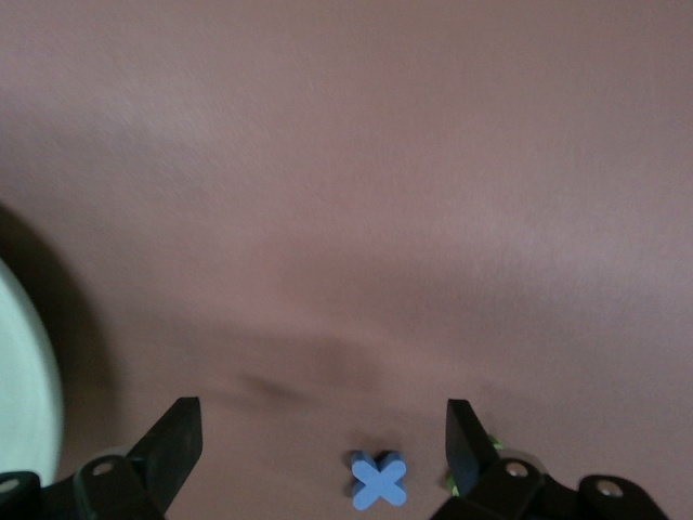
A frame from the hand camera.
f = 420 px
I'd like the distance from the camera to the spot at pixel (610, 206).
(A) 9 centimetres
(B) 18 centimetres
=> (B) 18 centimetres
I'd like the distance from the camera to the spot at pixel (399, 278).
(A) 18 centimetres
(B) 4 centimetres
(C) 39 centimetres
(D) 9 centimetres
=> (A) 18 centimetres
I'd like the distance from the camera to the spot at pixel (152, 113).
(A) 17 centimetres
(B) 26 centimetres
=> (A) 17 centimetres
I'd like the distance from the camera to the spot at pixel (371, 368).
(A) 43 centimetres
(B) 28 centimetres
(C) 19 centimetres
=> (C) 19 centimetres
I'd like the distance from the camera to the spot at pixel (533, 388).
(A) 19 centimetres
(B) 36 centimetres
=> (A) 19 centimetres
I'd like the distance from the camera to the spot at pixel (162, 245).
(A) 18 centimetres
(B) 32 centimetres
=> (A) 18 centimetres
